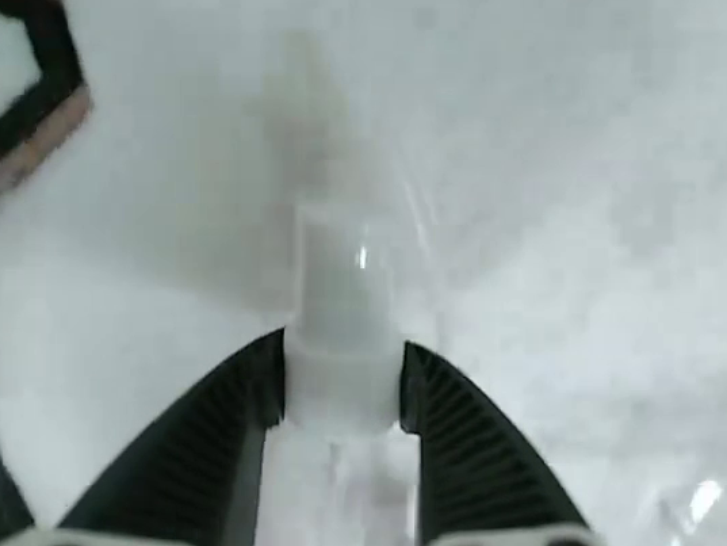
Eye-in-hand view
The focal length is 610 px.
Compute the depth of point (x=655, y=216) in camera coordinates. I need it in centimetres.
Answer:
12.7 cm
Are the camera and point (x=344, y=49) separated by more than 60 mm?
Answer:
yes
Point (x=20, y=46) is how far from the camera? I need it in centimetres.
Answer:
11.9 cm
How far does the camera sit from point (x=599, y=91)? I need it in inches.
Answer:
4.7 in
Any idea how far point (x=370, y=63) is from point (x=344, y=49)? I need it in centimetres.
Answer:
0.6 cm
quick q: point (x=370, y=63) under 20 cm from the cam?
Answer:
yes
